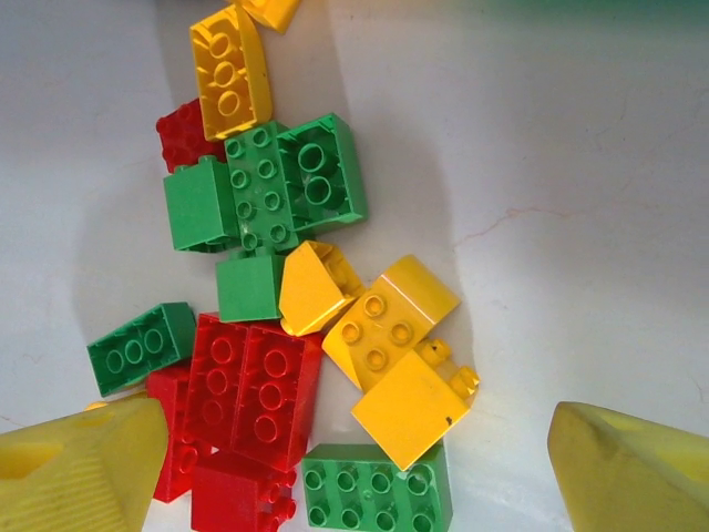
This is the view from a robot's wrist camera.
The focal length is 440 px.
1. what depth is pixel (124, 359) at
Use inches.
9.5 in
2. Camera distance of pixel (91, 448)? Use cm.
7.0 cm
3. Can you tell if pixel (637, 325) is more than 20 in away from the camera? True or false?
False
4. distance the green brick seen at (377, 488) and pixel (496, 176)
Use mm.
143 mm
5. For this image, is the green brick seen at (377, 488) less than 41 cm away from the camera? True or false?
True
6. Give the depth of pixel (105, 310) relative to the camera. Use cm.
27.9 cm
